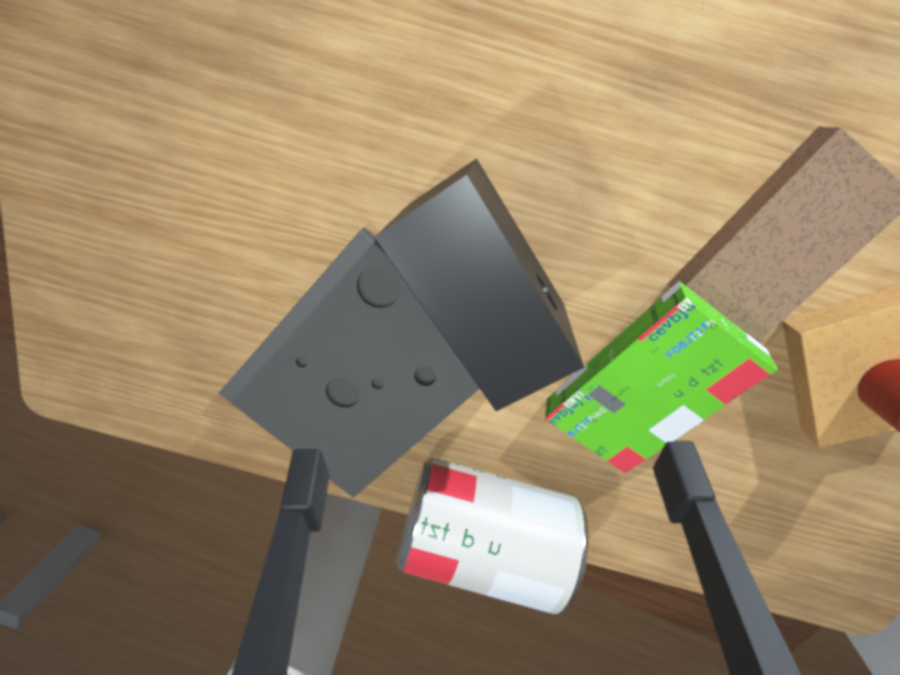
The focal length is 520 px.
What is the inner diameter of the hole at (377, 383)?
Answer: 0.008 m.
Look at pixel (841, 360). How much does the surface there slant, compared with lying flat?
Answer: 0°.
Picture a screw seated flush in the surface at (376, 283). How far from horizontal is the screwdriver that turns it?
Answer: 90°.
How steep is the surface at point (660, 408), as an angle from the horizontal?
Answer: 11°.
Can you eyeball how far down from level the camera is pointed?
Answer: 66°.
